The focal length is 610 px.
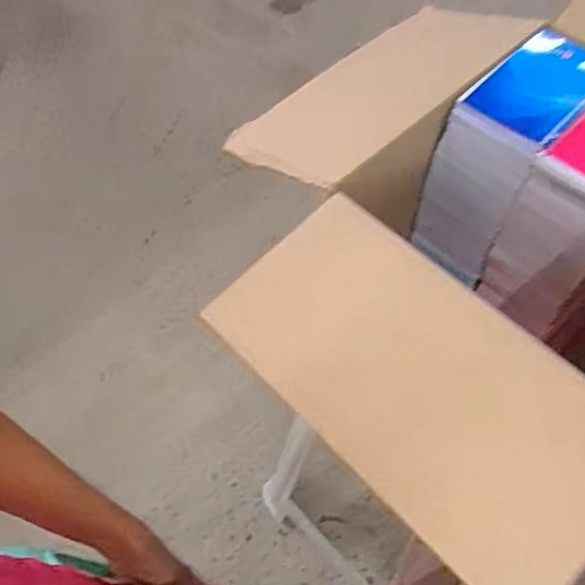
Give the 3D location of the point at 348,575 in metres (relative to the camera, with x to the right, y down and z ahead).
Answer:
(0.098, 0.506, 1.100)

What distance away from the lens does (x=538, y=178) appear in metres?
0.507

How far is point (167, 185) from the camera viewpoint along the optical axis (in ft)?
5.312

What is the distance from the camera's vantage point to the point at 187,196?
1566 mm

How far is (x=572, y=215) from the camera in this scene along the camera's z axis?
50.6 centimetres

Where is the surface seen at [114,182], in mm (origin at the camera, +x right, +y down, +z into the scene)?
(-492, -305, 1663)

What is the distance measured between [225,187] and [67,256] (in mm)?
443

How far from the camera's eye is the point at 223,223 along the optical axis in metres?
1.505

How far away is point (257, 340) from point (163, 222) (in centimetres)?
116.4

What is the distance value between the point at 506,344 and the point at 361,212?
143mm

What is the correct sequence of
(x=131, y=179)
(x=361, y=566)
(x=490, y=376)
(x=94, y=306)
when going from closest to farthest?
(x=490, y=376), (x=361, y=566), (x=94, y=306), (x=131, y=179)

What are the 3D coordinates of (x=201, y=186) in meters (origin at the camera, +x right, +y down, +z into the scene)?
(-0.241, -0.278, 1.587)

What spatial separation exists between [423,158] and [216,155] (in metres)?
1.178

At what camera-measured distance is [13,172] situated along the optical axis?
1663mm

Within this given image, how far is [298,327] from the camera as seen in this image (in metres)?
0.415

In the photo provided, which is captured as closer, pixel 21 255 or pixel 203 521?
pixel 203 521

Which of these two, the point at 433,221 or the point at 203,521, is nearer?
the point at 433,221

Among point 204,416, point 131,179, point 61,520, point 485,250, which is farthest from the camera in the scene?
point 131,179

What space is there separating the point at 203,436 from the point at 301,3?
5.180ft

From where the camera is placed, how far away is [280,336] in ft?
1.360

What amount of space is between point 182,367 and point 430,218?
82.5cm

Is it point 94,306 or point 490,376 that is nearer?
point 490,376

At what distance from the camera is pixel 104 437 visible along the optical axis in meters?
1.246
